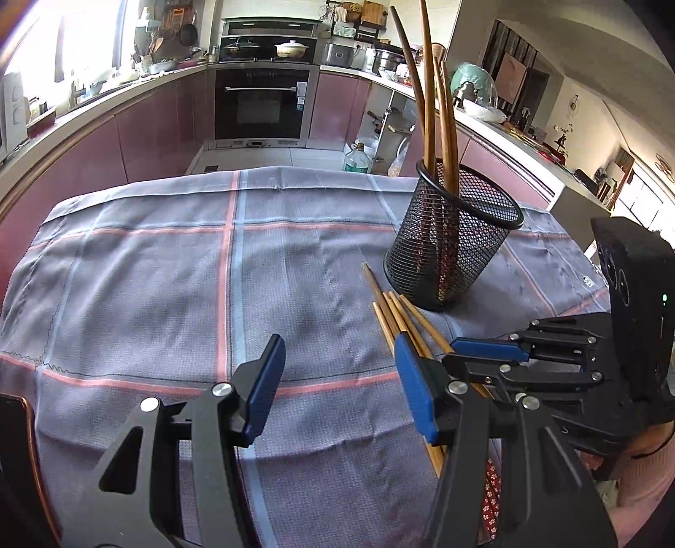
1. Which of these is closer to the viewer: the point at <380, 354> or the point at <320, 162>?
point at <380, 354>
2. How far away does the point at <259, 333> sit from the point where this was shot in centimeters? Just the number.
16
3. Which object lies further away from the lens, the point at <213, 326> or the point at <313, 424>?
point at <213, 326>
4. Tell me the distance from the camera to the point at <155, 135>. Answer in centimeters. Just the number.
88
5. Find the depth of the point at <301, 403>. Answer in centimeters. Just the number.
14
6. Let me check the distance from the point at <313, 424> to the point at <380, 354>. Answer in centimeters. Just the number.
7
